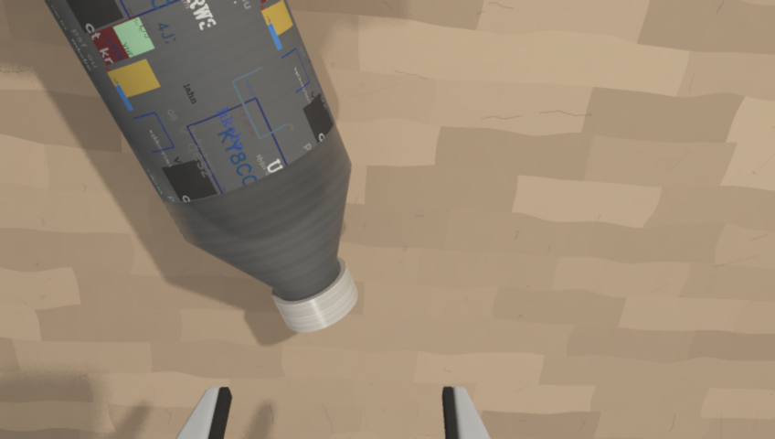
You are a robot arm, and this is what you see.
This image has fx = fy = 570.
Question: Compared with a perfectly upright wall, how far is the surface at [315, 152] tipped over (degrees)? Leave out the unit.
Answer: 36

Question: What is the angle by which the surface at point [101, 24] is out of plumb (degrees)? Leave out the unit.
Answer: 69

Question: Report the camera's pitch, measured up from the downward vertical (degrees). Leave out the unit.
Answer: 27

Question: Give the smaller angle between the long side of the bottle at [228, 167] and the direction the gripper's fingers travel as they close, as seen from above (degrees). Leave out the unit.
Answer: 71

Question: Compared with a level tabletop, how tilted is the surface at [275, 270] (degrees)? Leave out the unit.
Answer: 30

